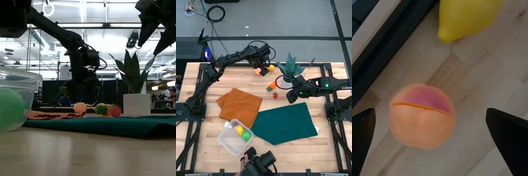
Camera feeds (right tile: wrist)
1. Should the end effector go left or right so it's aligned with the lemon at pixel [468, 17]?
right
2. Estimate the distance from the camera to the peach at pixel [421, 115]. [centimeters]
10.8 centimeters
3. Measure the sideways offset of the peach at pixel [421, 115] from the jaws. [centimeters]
left: 0.7 centimeters
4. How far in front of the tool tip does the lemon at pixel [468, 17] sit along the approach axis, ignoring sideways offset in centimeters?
2.9 centimeters
